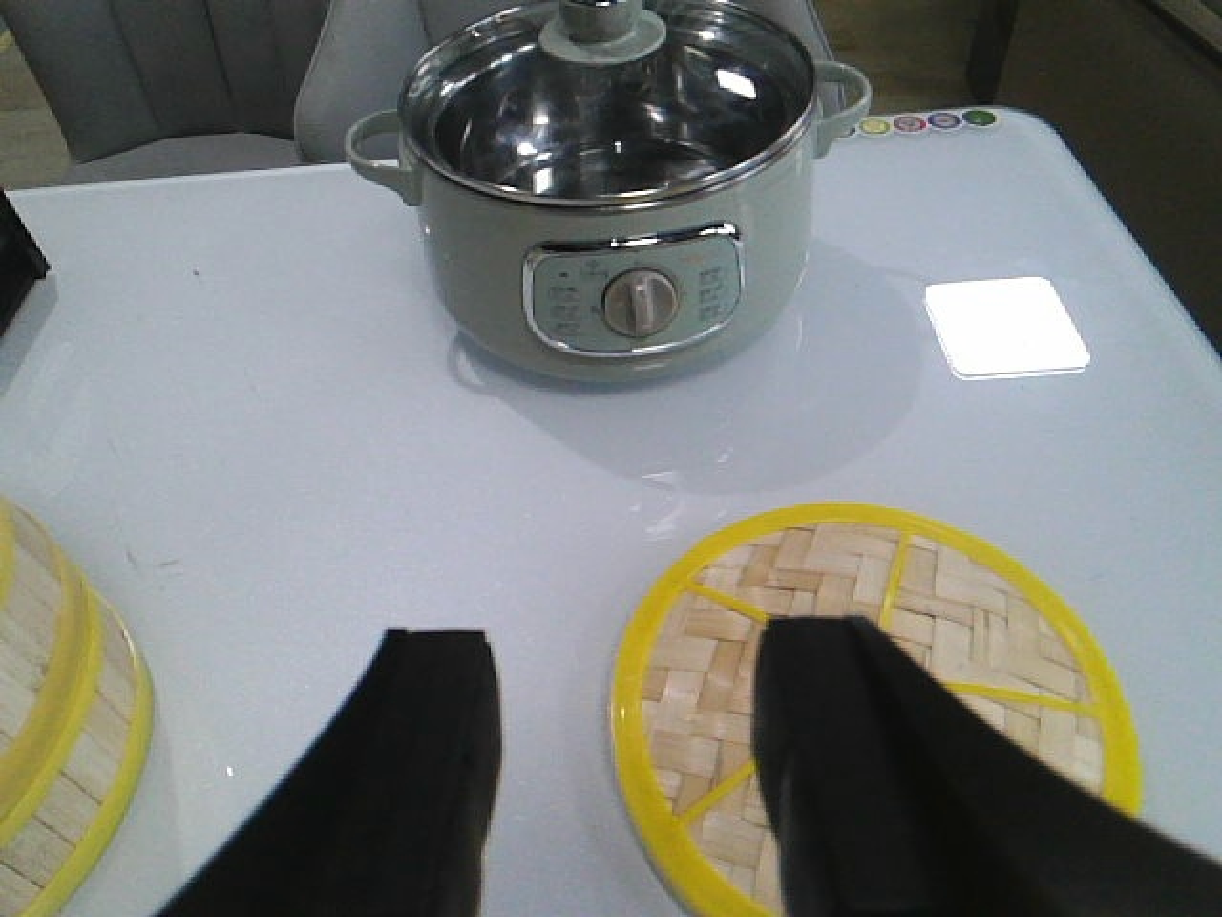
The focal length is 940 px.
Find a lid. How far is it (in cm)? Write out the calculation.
Position in the image: (694, 85)
Edges: (401, 103), (812, 103)
Size in the image = 812 - 401 = 411 px
True size ≈ 23.1 cm
Depth = focal length × true size / size in the image = 940 × 23.1 / 411 = 52.8 cm
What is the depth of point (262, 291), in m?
0.666
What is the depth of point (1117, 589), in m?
0.466
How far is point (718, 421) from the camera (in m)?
0.556
